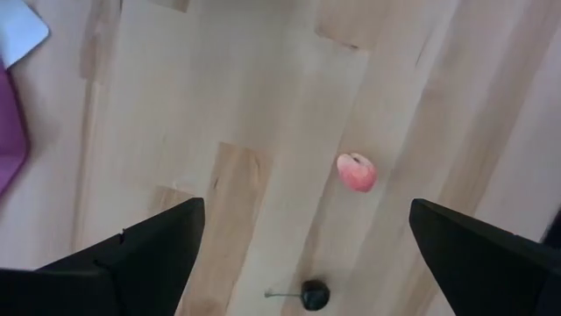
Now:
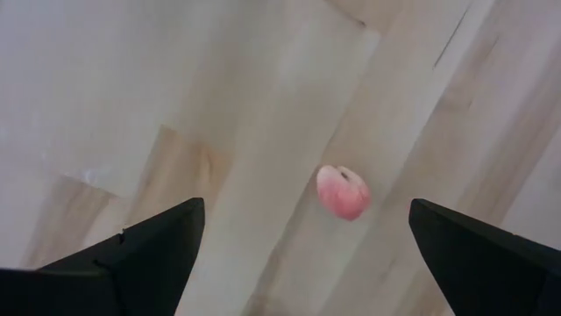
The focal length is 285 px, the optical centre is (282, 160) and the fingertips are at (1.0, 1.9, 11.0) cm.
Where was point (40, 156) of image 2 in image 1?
[140, 173]
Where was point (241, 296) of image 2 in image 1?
[292, 260]
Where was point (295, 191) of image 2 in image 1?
[321, 176]
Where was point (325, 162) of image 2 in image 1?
[341, 151]
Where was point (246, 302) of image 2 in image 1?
[296, 265]
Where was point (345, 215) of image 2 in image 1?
[360, 189]
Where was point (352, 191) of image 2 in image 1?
[363, 171]
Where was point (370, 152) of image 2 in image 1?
[374, 139]
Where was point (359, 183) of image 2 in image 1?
[367, 164]
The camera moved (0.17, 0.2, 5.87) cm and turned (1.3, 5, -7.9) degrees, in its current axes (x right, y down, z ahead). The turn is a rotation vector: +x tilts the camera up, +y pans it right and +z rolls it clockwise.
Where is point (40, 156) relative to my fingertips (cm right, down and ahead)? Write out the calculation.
In image 1: (140, 173)
Lens distortion: small
Without the rotation = (140, 173) rotated by (-1.3, -5, 7.9) degrees = (107, 158)
Shift in x = 107 − 40 = 67 px
Pixels from centre = 107 − 282 = -175 px
Depth = (focal length × move right − pixels from centre × move ahead) ÷ shift = (285 × 0.17 − (-175) × 5.87) ÷ 67 = (48.45 − (-1027.25)) ÷ 67 = 1075.7 ÷ 67 = 16.1 cm
Right of the camera ≈ -13.9 cm
Down from the camera ≈ -0.2 cm
Offset = (right, down, depth) − fingertips = (-13.9, -0.2, 16.1) − (1.0, 1.9, 11.0) = (-14.9, -2.1, 5.1) cm
Between the fingers? no
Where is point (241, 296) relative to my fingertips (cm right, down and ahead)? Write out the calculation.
In image 1: (292, 260)
Lens distortion: small
Without the rotation = (292, 260) rotated by (-1.3, -5, 7.9) degrees = (253, 266)
Shift in y = 266 − 296 = -30 px
Pixels from centre = 266 − 160 = 106 px
Depth = (focal length × move down − pixels from centre × move ahead) ÷ shift = (285 × 0.2 − 106 × 5.87) ÷ (-30) = (57 − 622.22) ÷ (-30) = -565.22 ÷ (-30) = 18.8 cm
Right of the camera = (x − centre x) × depth ÷ focal length = (241 − 282) × 18.8 ÷ 285 = -2.7 cm
Down from the camera = (y − centre y) × depth ÷ focal length = (296 − 160) × 18.8 ÷ 285 = 9.0 cm
Offset = (right, down, depth) − fingertips = (-2.7, 9.0, 18.8) − (1.0, 1.9, 11.0) = (-3.7, 7.1, 7.8) cm
Between the fingers? no
